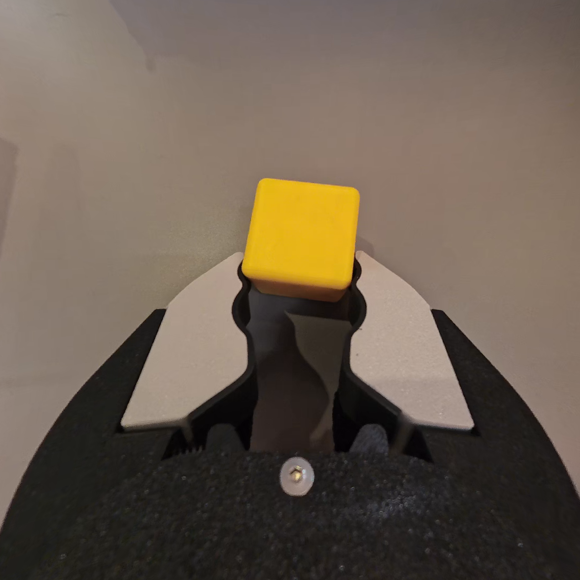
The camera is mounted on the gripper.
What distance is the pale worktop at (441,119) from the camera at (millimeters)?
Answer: 159 mm
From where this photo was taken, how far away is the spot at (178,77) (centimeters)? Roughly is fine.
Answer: 18 cm
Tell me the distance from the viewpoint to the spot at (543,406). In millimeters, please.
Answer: 129 mm
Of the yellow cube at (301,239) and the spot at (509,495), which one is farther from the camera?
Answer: the yellow cube at (301,239)
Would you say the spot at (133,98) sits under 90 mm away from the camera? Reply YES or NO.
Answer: NO
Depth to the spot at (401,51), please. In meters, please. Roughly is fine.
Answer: 0.17 m
